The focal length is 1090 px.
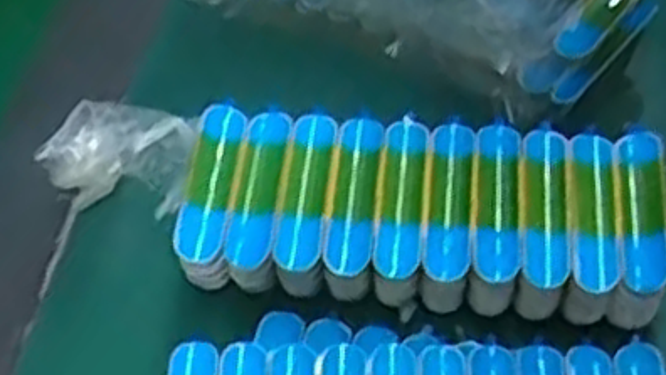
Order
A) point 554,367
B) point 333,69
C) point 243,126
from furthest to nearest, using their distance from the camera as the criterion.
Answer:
point 333,69 > point 243,126 > point 554,367

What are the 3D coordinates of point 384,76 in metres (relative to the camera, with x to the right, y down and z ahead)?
(0.020, -0.043, 0.422)

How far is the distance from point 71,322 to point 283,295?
0.07m

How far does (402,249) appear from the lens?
34.0 cm

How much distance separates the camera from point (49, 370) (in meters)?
0.35

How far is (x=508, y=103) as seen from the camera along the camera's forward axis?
40.4 centimetres

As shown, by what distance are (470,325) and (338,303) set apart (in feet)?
0.14

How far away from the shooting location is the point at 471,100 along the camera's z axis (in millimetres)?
409

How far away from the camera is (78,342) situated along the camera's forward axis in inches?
14.15

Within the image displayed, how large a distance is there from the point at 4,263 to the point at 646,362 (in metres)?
0.22

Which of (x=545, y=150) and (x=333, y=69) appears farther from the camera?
(x=333, y=69)

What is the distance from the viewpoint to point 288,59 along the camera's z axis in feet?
1.46

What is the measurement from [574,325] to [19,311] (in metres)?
0.18

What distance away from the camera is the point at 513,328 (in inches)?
13.79

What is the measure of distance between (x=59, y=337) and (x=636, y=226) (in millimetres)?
190

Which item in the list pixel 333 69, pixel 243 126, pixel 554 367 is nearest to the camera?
pixel 554 367

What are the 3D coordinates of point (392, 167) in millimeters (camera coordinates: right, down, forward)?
(20, -7, 360)

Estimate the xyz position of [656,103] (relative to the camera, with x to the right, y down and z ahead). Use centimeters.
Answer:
(13.0, -3.4, 42.9)

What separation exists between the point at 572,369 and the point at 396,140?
0.10 meters

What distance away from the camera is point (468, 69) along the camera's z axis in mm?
403

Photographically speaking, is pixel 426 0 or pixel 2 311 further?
pixel 426 0

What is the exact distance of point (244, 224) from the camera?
349 millimetres
